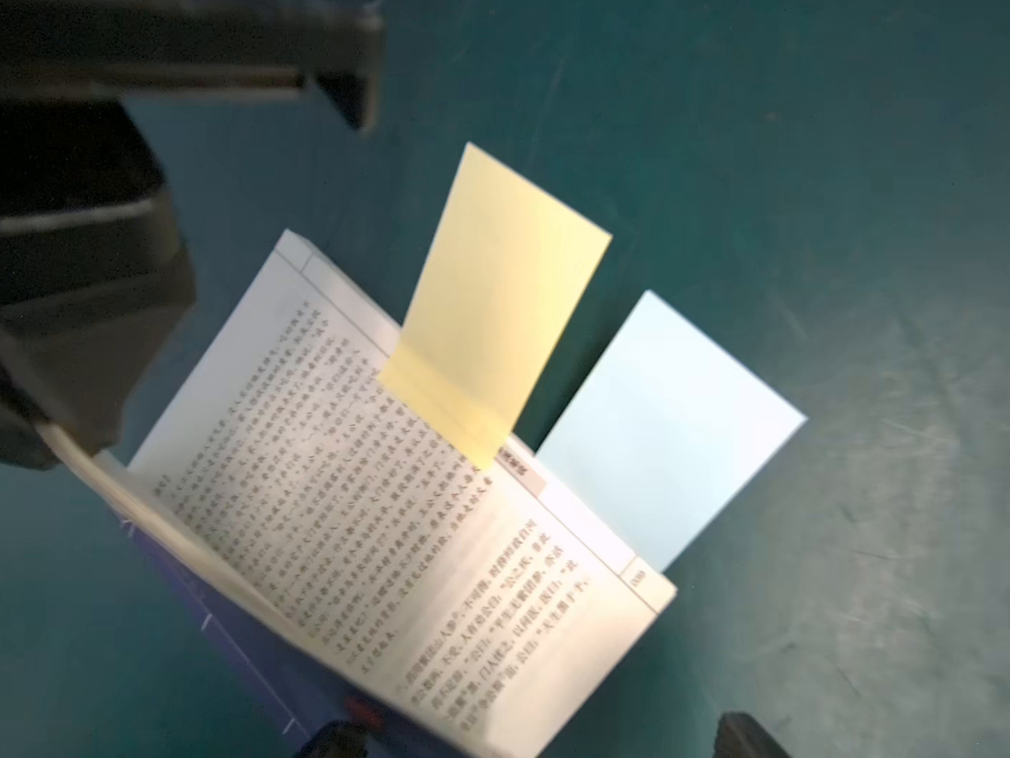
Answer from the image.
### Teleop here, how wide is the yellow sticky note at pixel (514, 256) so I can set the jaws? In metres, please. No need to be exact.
That'd be about 0.05 m.

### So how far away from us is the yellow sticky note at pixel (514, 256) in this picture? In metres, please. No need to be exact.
Its depth is about 0.16 m.

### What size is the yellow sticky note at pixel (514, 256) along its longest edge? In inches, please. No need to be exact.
My estimate is 3 in.

